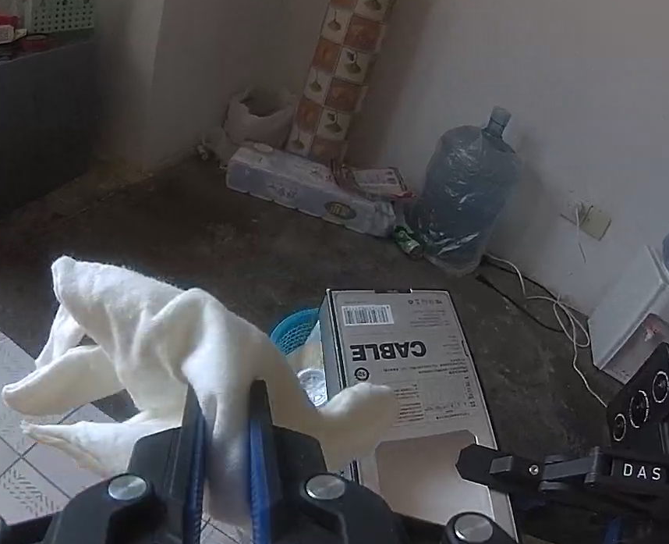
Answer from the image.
The distance between the lens and the spot at pixel (x=514, y=349) is 1.24 m.
The distance between the lens and the spot at pixel (x=304, y=133) is 1.44 m.
The distance between the lens and the spot at pixel (x=567, y=402) is 1.16 m.
The distance between the lens and the spot at pixel (x=334, y=70) is 1.30 m.
The distance between the lens and the spot at pixel (x=566, y=292) is 1.54 m.
The distance between the lens and the spot at pixel (x=116, y=284) is 0.14 m.
A string stretched from the spot at pixel (x=334, y=70) to the spot at pixel (x=116, y=284) would measure 1.30 m.
